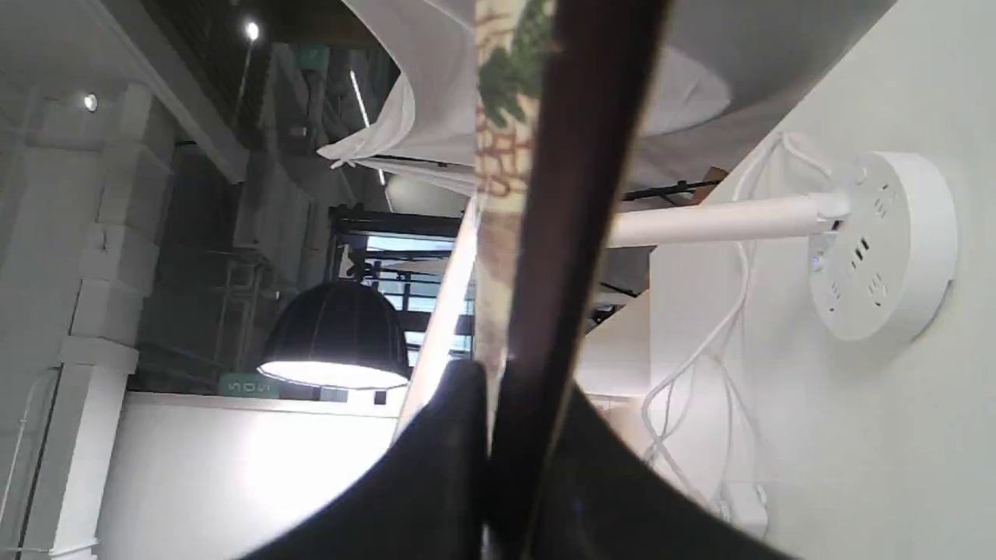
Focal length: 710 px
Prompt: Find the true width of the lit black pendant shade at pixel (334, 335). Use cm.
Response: 66

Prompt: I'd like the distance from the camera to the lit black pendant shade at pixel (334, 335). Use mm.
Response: 3557

